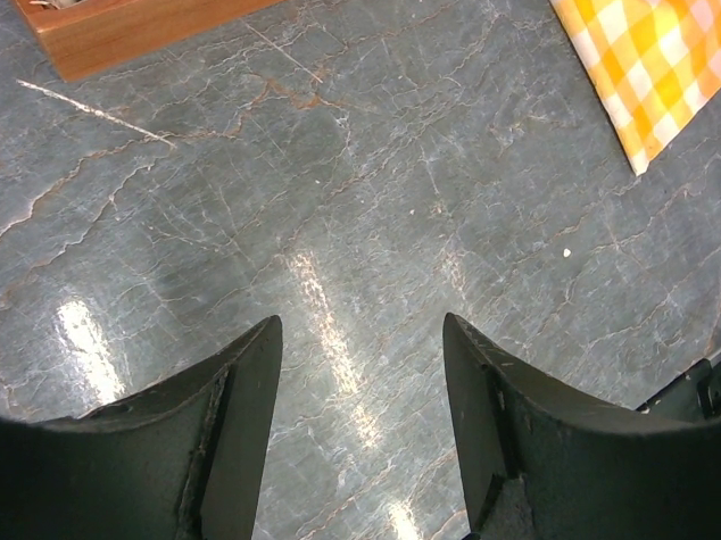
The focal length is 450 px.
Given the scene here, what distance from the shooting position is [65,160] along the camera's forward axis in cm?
20.4

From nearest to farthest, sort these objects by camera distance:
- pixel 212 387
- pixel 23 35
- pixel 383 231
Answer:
pixel 212 387, pixel 23 35, pixel 383 231

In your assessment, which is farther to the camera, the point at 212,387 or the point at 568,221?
the point at 568,221

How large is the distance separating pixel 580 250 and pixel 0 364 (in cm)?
36.0

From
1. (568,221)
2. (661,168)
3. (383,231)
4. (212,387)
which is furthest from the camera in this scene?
(661,168)

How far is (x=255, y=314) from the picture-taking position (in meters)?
0.239

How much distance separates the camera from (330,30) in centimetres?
25.5

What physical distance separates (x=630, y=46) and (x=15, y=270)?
0.435 m

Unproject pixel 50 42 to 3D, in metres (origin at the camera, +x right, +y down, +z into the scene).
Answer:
(-0.118, -0.087, 0.170)

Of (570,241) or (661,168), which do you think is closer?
(570,241)

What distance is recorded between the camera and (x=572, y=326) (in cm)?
33.5

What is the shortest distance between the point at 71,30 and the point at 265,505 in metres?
0.239

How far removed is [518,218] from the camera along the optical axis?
1.024 feet

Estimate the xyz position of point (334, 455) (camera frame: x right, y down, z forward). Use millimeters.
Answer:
(-15, 108, 259)

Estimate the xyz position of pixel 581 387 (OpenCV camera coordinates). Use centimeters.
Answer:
(17.1, 9.1, 34.0)

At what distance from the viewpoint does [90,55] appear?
0.191 m

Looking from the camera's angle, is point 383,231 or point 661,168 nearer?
point 383,231

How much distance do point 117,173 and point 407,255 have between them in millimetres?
163

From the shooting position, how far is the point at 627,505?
1.96 inches

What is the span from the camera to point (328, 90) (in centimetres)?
25.5

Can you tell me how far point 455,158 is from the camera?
0.290m

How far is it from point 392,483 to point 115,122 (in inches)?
9.94

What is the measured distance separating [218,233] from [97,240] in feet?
0.181
